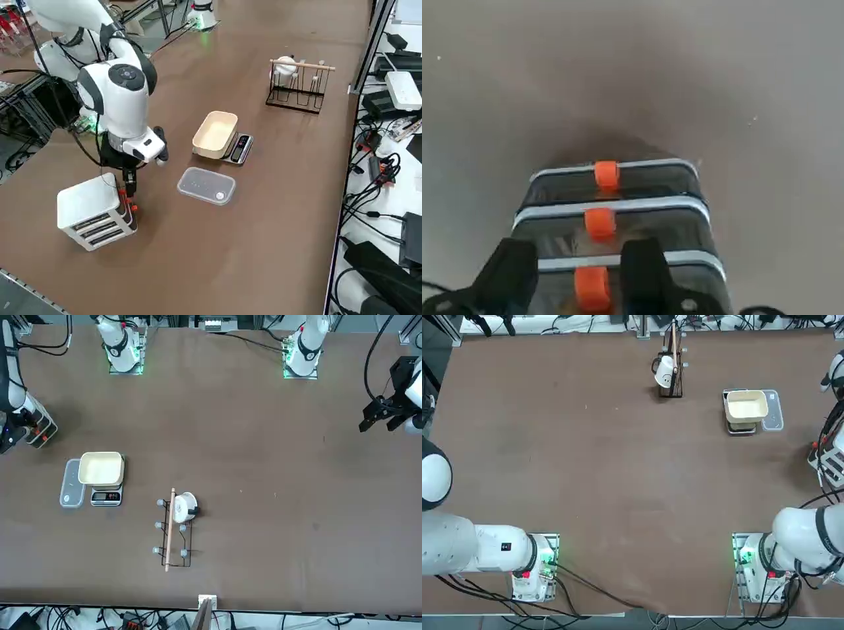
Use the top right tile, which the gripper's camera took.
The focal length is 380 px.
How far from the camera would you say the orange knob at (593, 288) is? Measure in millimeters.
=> 178 mm from the camera.
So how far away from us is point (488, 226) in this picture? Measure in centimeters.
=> It's 32.7 cm away.
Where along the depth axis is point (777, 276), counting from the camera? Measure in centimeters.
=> Approximately 35.2 cm.
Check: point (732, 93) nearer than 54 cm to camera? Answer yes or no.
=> yes
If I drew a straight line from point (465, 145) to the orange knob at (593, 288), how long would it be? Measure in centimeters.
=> 17.2 cm or so.
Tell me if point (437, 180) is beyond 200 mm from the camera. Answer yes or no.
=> yes
